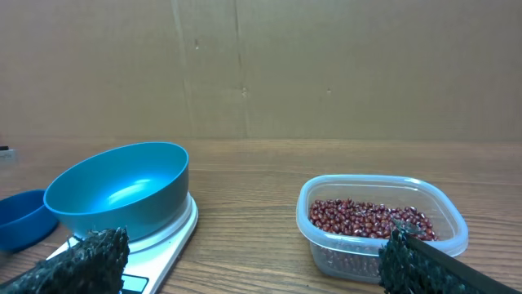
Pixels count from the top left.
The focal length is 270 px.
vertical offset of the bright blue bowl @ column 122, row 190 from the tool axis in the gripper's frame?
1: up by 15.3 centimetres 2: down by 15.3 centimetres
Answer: 2
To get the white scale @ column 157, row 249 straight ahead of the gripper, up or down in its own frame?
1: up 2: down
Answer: 2
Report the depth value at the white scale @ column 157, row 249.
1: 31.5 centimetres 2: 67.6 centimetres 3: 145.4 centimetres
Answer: 1
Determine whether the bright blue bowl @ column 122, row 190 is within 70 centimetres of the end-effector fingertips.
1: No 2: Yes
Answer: 2
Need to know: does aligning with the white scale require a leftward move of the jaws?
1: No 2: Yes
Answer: 2
